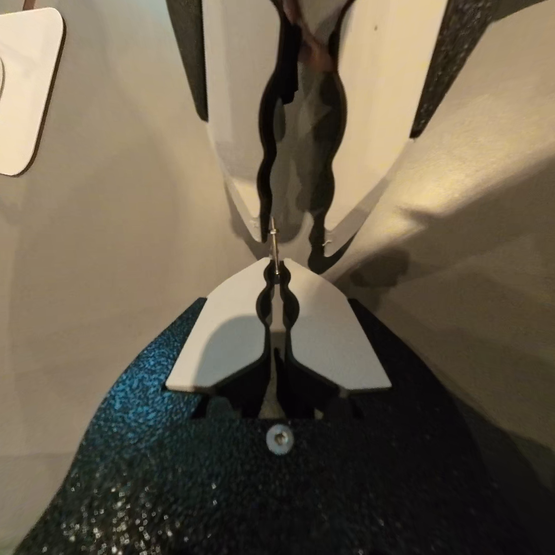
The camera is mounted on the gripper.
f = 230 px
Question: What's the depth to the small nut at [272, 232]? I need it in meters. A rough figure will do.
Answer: 0.13

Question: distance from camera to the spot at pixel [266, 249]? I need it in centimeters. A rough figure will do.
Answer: 15

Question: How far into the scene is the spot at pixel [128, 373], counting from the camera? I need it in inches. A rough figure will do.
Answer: 3

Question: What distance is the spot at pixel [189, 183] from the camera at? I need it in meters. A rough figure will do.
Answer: 0.18

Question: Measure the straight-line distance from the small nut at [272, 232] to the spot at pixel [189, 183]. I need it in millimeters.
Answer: 92

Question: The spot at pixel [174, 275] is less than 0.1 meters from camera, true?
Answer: no

